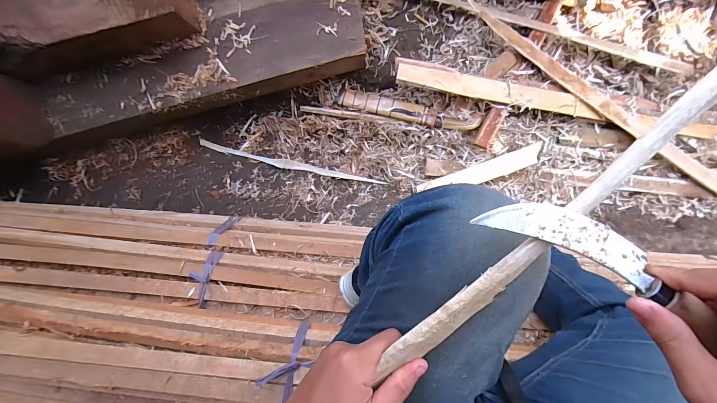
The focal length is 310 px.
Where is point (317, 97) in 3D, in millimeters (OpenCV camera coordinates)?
(-142, -361, 1081)

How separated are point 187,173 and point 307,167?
0.400 metres

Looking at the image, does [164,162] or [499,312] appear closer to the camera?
[499,312]

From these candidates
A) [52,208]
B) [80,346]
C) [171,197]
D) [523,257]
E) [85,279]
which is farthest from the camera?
[171,197]

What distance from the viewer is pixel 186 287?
68.0 centimetres

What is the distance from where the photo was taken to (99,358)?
1.808ft

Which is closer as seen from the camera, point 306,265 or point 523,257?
point 523,257

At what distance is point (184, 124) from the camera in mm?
1080

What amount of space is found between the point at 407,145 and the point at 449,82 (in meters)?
0.236

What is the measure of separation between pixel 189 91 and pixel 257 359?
2.540 ft

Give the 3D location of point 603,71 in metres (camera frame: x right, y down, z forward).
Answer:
(0.723, -0.386, 0.923)

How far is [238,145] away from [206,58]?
0.942 ft

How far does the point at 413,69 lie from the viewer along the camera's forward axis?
864 millimetres

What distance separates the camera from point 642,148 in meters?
0.187

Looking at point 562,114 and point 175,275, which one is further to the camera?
point 562,114

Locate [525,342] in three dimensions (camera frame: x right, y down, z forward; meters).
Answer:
(0.343, 0.289, 0.642)

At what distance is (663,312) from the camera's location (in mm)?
186

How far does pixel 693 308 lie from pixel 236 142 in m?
1.137

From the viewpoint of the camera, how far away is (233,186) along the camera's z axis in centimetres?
102.8

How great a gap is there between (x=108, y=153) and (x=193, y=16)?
1.780 feet

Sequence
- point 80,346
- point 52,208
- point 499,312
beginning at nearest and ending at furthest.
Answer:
point 499,312
point 80,346
point 52,208

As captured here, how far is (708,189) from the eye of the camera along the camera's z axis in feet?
2.991

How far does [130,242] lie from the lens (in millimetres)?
722
